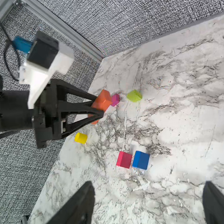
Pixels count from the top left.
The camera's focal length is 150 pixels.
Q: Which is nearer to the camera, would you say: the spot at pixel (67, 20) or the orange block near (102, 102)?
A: the orange block near (102, 102)
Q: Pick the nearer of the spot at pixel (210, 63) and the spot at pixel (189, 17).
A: the spot at pixel (210, 63)
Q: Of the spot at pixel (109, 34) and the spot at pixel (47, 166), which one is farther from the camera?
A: the spot at pixel (47, 166)
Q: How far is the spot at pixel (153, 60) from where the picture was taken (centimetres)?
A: 45.0 cm
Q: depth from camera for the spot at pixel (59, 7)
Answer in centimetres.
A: 66.3 cm
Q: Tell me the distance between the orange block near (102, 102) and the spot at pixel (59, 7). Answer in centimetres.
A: 56.6 cm
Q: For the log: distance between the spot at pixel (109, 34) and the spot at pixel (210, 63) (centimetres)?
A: 49.0 cm
